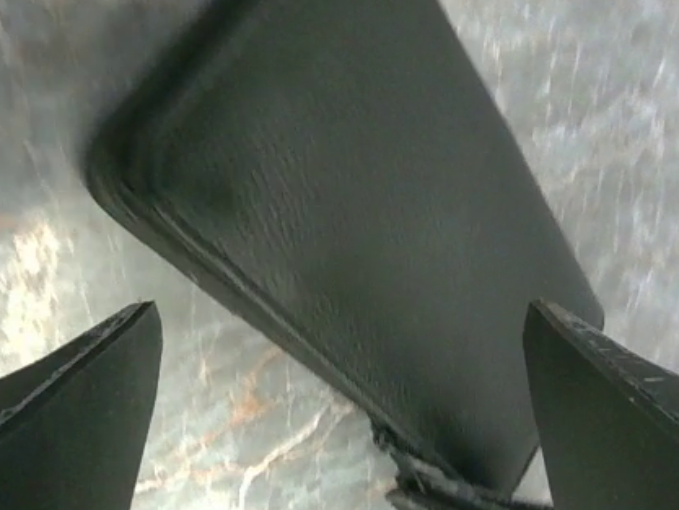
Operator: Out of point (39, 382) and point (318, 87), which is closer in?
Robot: point (39, 382)
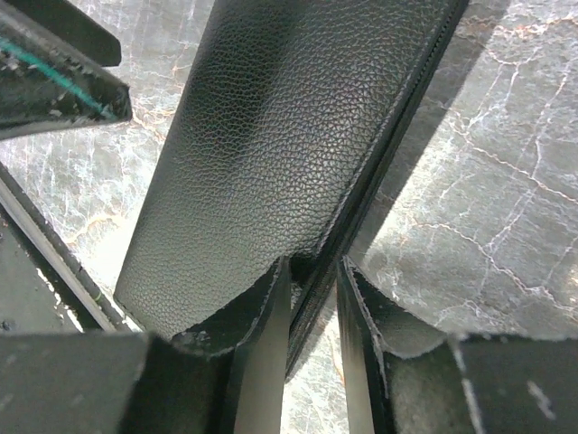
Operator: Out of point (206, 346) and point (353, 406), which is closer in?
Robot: point (206, 346)
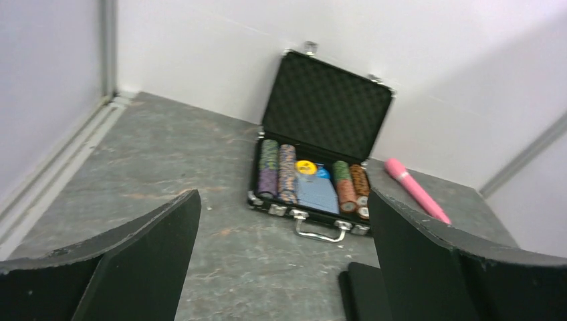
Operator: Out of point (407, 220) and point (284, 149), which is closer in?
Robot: point (407, 220)
